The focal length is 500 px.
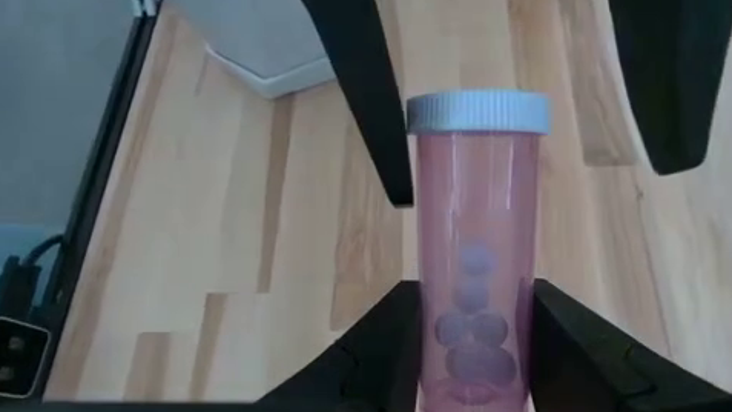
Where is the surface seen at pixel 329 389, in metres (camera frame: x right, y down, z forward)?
(-0.004, 0.023, 0.061)

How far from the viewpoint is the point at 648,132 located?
0.291 feet

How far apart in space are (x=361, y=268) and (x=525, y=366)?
0.827ft

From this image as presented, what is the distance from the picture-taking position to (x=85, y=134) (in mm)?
447

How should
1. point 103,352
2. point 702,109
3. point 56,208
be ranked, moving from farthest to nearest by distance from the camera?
1. point 56,208
2. point 103,352
3. point 702,109

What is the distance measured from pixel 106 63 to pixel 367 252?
313 mm

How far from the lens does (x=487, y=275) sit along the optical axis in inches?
3.42

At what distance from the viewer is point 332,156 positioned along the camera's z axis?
385 millimetres

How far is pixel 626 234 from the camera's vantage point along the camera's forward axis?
0.316 meters

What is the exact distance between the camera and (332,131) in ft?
1.299

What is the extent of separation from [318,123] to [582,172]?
0.205 m

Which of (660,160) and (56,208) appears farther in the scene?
(56,208)

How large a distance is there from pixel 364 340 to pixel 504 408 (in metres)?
0.033

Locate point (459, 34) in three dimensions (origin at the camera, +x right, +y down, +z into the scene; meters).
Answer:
(0.080, -0.146, 0.420)

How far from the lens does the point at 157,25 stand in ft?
1.591

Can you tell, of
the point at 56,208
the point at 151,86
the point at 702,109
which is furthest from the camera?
the point at 151,86

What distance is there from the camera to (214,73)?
1.459 ft

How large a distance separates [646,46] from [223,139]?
0.363m

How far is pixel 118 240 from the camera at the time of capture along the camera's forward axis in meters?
0.383

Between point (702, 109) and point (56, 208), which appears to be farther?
point (56, 208)

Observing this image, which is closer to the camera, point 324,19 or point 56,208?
point 324,19

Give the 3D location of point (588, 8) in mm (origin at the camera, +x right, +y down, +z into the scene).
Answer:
(190, -169, 409)

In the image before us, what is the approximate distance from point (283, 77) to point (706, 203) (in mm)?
322
